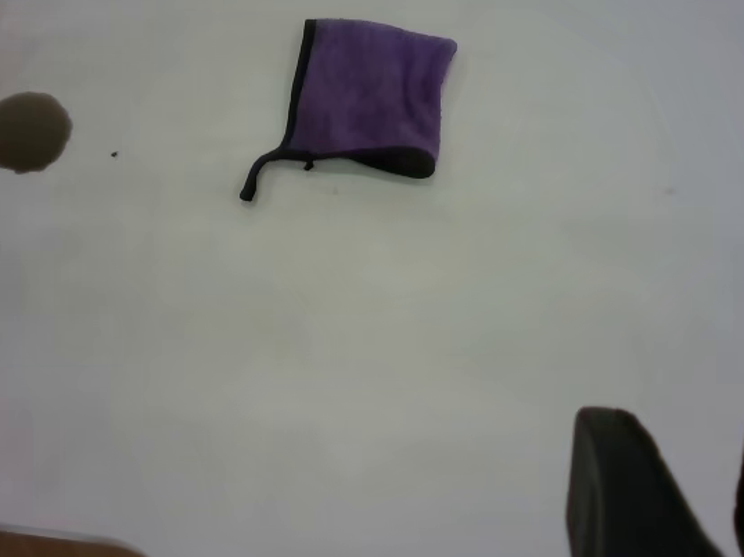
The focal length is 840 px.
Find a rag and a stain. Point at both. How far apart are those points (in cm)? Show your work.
Rag: at (370, 103), depth ≈ 57.7 cm
Stain: at (25, 130), depth ≈ 57.3 cm
Gap across the image ≈ 23.4 cm
Depth gap = 57.7 - 57.3 = 0.4 cm
Total distance = √(gap across the image² + depth gap²) = √(23.4² + 0.4²) = 23.4 cm
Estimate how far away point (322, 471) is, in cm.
46.8
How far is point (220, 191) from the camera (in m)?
0.554
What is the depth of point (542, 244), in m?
0.541
